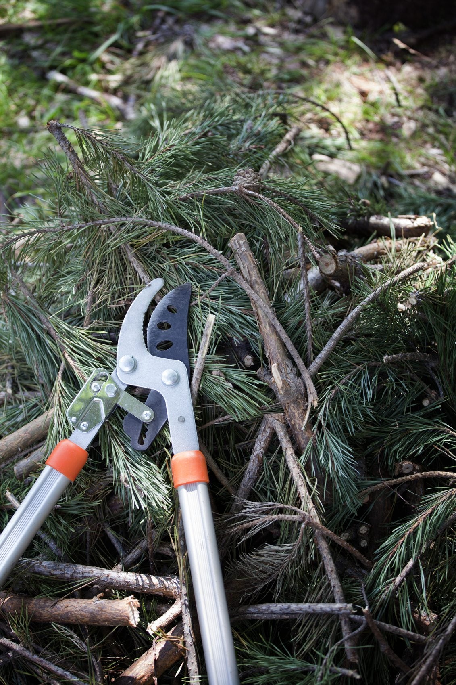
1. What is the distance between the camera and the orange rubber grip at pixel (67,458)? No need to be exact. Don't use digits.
Sixty-seven centimetres
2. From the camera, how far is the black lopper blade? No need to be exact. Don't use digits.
Seventy-four centimetres
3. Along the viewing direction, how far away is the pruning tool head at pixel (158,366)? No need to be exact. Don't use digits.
Sixty-nine centimetres
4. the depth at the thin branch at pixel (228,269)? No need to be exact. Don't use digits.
Seventy-one centimetres
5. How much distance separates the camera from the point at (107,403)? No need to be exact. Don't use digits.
Sixty-nine centimetres
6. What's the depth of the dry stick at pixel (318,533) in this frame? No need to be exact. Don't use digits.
Sixty-four centimetres
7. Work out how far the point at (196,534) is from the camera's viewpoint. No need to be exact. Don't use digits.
Sixty-three centimetres
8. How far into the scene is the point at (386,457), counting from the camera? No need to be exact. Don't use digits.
Seventy-two centimetres
